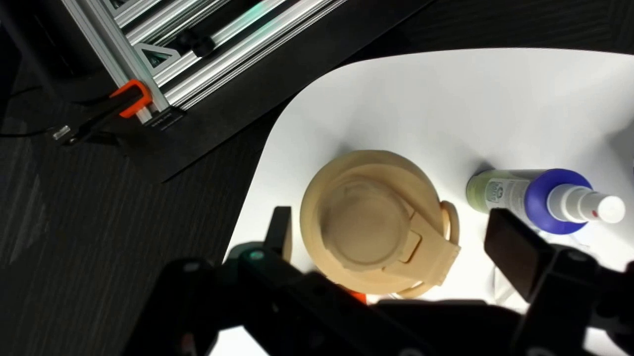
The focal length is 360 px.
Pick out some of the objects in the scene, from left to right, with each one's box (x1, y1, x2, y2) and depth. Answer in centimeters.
- orange black clamp: [52, 79, 152, 146], 37.8 cm
- orange object: [109, 79, 153, 118], 38.5 cm
- spray bottle: [467, 169, 625, 234], 25.9 cm

